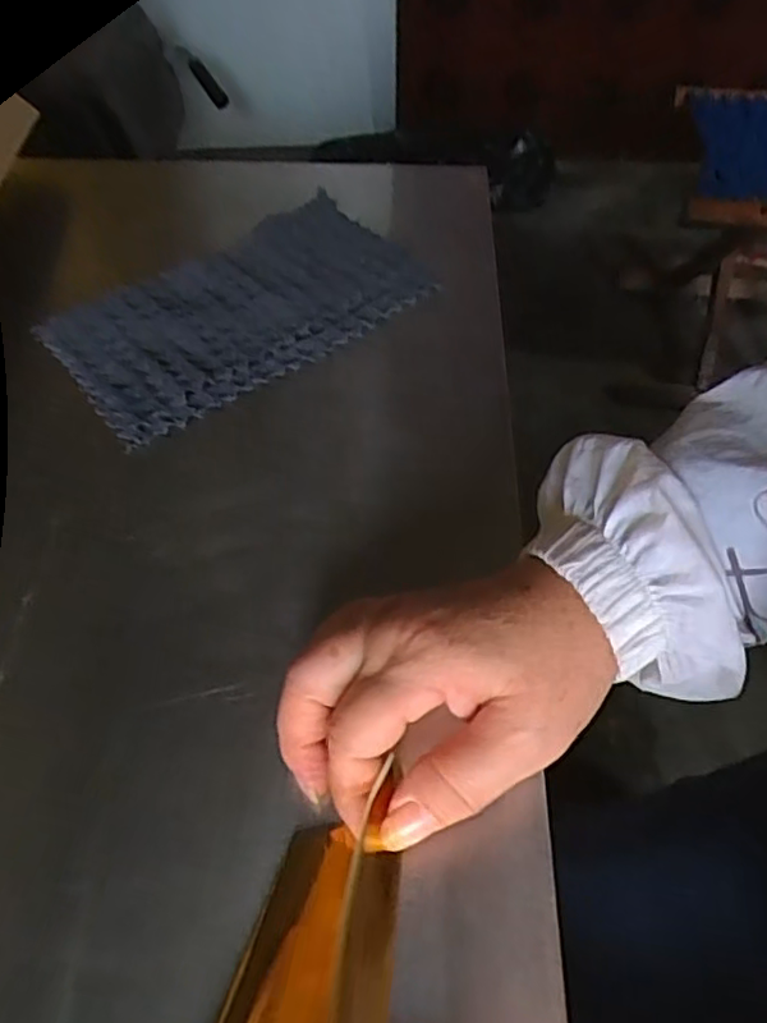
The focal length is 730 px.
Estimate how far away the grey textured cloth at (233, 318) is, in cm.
39.7
